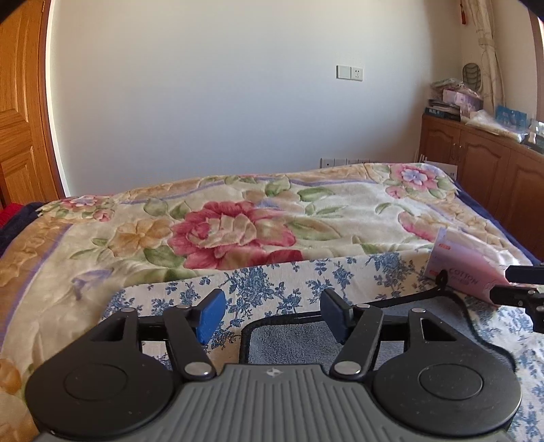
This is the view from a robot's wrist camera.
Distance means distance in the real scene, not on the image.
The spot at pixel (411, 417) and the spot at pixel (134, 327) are 8.9 centimetres apart.
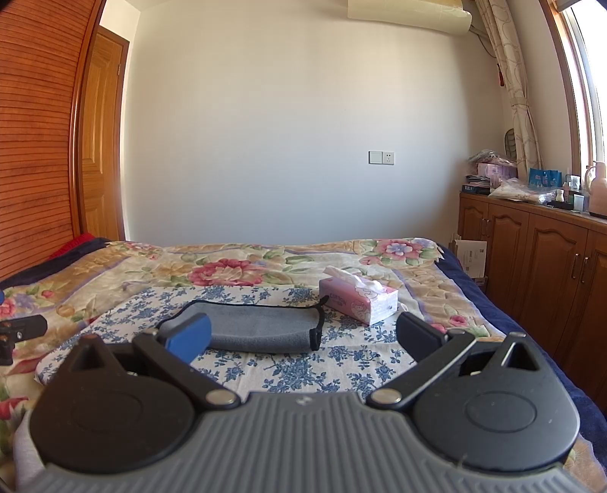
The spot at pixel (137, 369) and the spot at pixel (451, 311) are 65.9 centimetres apart.
